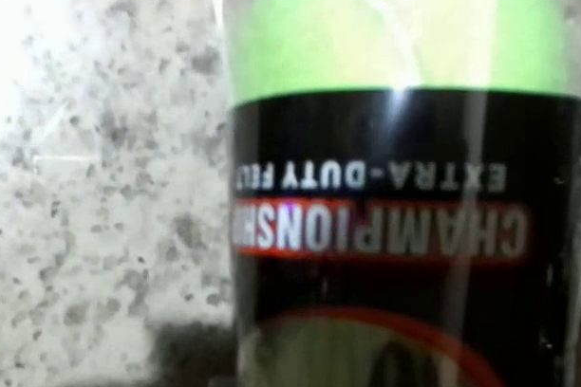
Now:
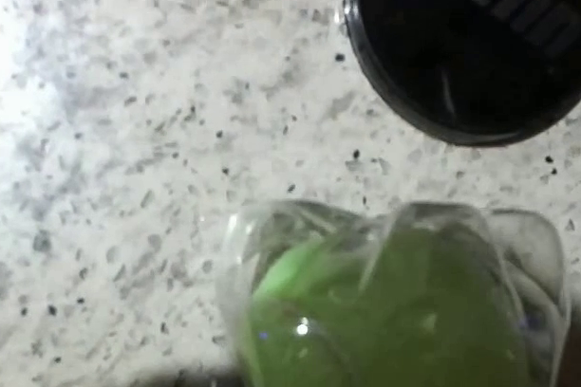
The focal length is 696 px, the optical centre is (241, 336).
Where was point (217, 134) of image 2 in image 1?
out of view
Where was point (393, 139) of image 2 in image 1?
out of view
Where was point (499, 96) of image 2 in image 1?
out of view
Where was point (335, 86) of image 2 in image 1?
out of view
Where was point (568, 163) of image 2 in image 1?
out of view
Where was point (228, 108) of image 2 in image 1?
out of view
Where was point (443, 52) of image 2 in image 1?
out of view
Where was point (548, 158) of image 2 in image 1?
out of view
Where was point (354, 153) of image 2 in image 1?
out of view
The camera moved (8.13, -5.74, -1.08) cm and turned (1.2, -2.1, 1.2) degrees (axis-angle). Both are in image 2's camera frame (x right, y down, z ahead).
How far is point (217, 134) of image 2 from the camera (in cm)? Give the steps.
In image 1: out of view, so can't triangulate
Depth by eye ≈ 18.8 cm
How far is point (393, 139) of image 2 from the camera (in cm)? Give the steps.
In image 1: out of view, so can't triangulate
Depth by eye ≈ 19.5 cm
